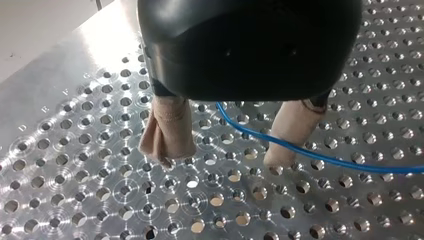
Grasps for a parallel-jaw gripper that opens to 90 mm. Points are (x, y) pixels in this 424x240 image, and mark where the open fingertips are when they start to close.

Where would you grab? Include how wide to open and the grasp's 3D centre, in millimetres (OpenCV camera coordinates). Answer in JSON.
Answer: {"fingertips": [[264, 170], [394, 152]], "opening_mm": 81, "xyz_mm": [69, 19, 183]}

